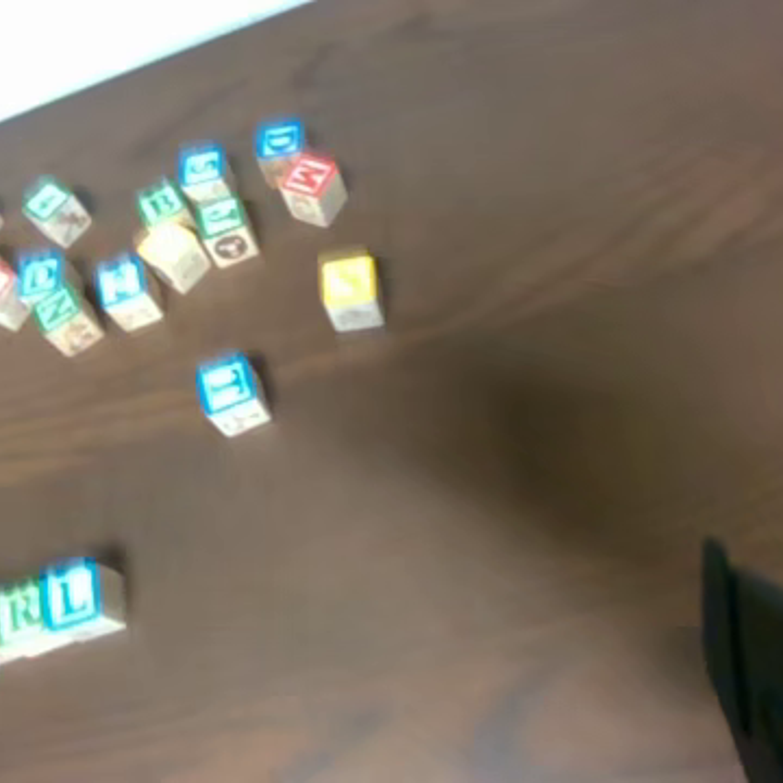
If only the right half of the picture were kept, would the blue-faced cube located at 227,379 be cropped out?
yes
Pulling the blue-faced cube located at 227,379 toward the side edge of the photo it's farthest from: right or left?
right
